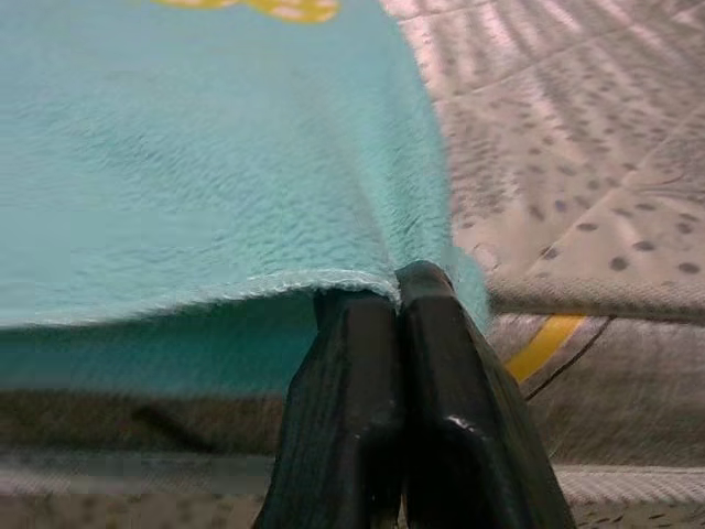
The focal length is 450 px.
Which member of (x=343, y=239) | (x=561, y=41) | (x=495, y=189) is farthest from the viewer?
(x=561, y=41)

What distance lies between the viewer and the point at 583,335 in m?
0.139

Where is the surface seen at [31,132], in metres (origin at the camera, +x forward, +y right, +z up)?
(0.138, -0.098, 0.039)

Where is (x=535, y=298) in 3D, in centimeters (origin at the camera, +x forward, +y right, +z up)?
(13.8, 5.6, -1.1)

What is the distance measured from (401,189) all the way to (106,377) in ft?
0.328

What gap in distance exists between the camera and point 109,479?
0.144 metres

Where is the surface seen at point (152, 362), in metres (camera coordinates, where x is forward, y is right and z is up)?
(0.111, -0.049, -0.025)

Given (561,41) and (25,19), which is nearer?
(25,19)

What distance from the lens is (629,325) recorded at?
141 millimetres

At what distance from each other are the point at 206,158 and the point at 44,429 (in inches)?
3.47

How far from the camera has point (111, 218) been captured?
4.63 inches

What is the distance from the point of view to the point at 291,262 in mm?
92

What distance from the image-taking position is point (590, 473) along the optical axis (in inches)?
6.32

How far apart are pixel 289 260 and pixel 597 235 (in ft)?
0.415

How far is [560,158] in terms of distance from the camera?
204mm

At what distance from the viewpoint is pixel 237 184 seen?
0.120 metres

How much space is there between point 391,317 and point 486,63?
252 millimetres

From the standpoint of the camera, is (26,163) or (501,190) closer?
(26,163)

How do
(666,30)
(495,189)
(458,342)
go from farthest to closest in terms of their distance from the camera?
(666,30) → (495,189) → (458,342)

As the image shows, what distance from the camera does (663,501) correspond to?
0.552 feet

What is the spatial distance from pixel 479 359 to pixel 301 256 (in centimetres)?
4.3

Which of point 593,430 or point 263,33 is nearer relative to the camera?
point 593,430

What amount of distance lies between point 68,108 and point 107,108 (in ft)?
0.039
